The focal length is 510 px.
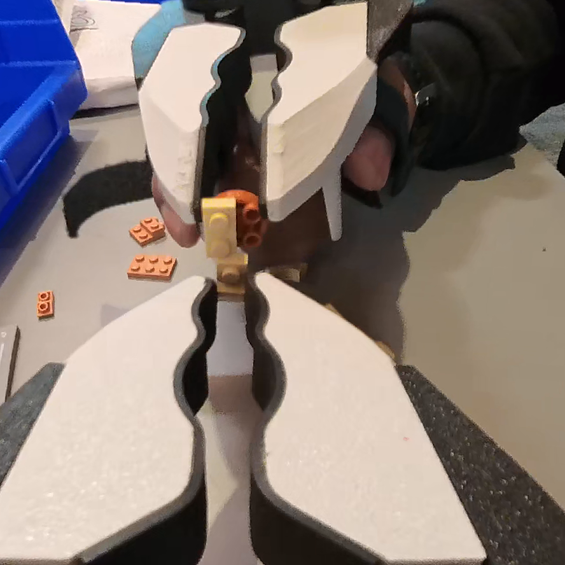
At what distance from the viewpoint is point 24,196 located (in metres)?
0.32

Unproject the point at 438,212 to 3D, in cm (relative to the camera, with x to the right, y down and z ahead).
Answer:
(8.9, -3.9, 32.0)

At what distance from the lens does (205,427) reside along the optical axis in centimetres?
20.4

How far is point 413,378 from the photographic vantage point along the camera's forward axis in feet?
0.31

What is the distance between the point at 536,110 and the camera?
35.9 centimetres

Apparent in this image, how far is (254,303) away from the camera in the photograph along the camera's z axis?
0.378 ft

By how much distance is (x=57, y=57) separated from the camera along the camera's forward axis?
36.8 centimetres

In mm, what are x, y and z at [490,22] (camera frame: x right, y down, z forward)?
(114, -144, 318)

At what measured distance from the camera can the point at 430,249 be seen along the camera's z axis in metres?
0.29

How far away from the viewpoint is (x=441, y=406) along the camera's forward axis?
0.09m

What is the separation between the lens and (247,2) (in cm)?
18.6

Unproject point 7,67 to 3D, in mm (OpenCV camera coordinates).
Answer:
(-204, -155, 369)
